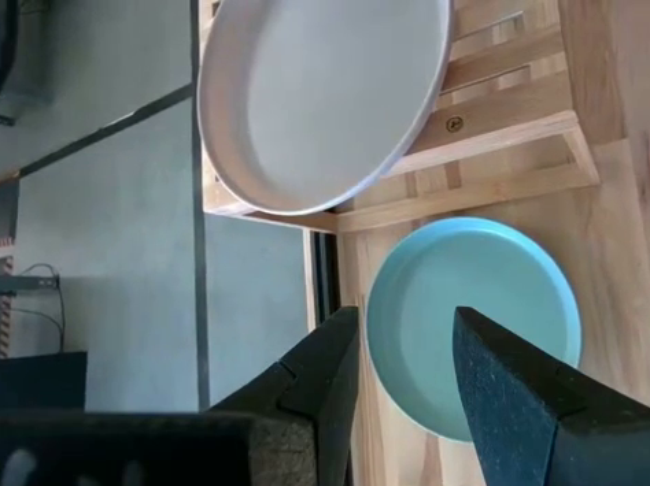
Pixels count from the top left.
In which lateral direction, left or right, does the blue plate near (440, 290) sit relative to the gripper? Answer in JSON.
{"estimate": "right"}
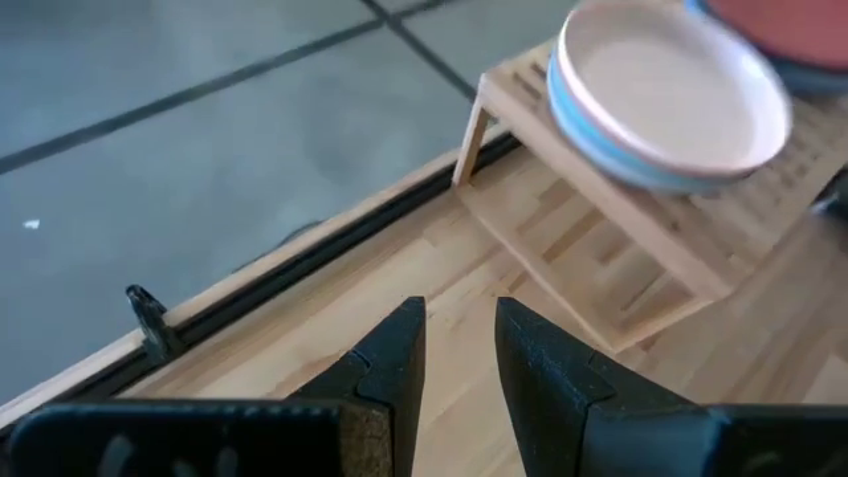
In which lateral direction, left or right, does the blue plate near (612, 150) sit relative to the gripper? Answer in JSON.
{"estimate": "right"}
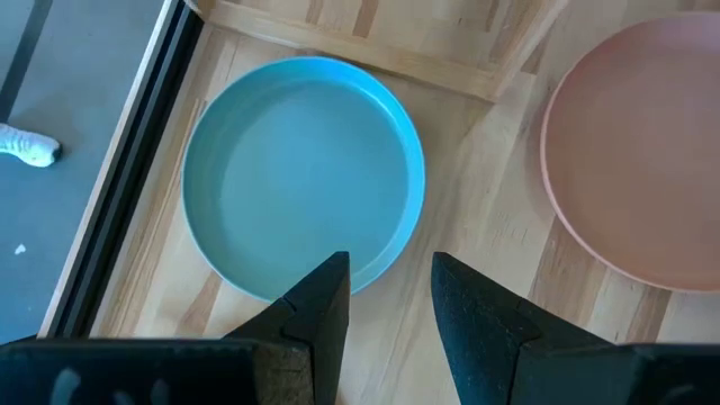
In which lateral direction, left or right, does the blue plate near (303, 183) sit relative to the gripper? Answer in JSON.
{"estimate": "left"}
